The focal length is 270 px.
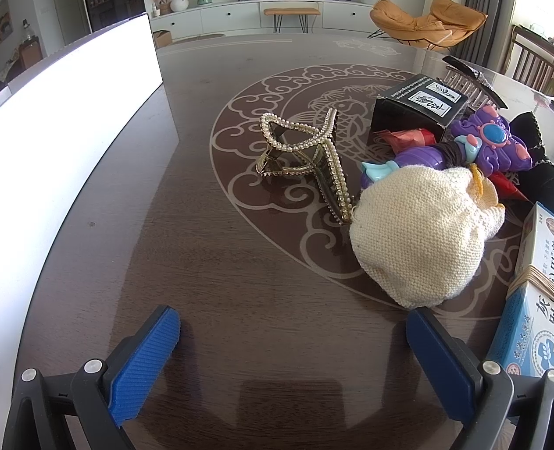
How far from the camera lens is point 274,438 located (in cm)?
8.1

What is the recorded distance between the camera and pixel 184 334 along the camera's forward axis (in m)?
0.109

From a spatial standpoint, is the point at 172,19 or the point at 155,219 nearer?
the point at 155,219

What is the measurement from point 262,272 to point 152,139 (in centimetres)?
15.9

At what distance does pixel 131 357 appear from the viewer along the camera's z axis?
70mm

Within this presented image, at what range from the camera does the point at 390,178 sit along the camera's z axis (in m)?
0.110

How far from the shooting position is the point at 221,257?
13.3cm

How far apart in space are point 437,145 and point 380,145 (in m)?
0.057

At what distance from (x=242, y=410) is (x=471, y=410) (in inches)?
3.26

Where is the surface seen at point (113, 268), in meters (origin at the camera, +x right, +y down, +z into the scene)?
(-0.092, 0.024, 0.131)

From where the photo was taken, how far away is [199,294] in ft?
0.397

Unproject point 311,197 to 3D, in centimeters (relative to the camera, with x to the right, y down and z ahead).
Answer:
(2.0, -1.6, 15.5)

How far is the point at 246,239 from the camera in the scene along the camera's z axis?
139mm

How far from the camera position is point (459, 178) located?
109 millimetres

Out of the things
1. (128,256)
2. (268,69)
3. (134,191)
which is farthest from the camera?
(268,69)

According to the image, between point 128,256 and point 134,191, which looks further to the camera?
point 134,191

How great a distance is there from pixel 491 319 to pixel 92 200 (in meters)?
0.264

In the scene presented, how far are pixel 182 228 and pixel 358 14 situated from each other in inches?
107.06

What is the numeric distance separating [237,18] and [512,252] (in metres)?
2.773

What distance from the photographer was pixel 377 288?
0.118m

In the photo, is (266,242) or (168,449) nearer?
(168,449)

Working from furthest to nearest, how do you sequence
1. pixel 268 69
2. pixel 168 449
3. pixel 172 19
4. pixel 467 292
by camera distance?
pixel 172 19 → pixel 268 69 → pixel 467 292 → pixel 168 449

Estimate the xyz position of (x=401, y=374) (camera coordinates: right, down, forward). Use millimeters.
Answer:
(52, 63, 93)
